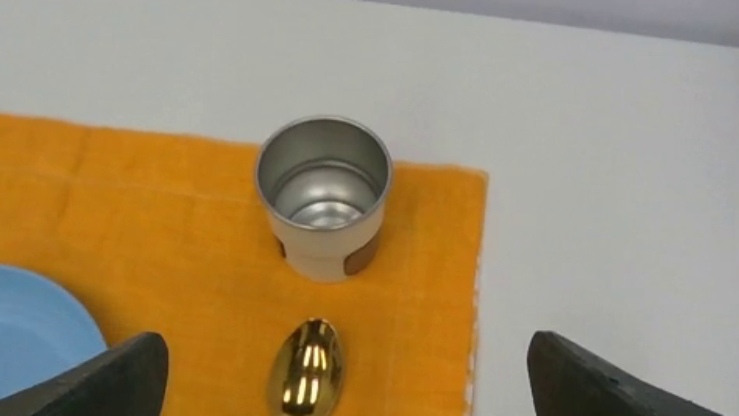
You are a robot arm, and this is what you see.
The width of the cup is 0.075 m.
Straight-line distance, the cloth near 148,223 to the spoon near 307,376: 0.165 m.
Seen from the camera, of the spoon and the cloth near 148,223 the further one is the cloth.
